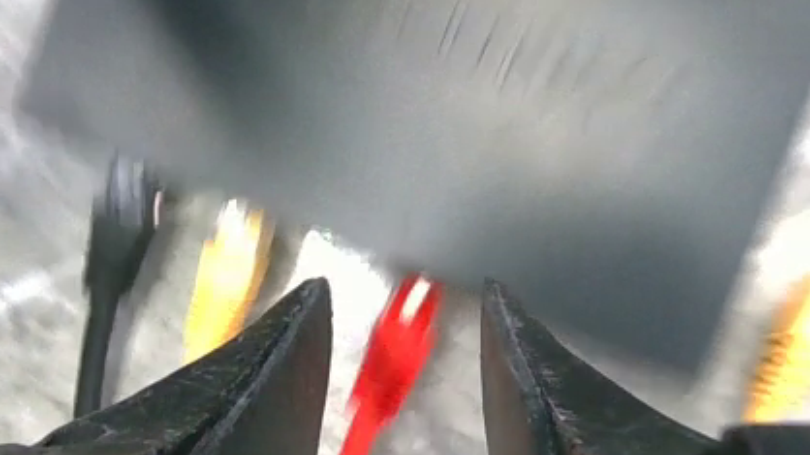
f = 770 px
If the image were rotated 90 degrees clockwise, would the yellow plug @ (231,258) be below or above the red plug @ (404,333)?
above
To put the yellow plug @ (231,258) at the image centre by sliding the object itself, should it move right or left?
right
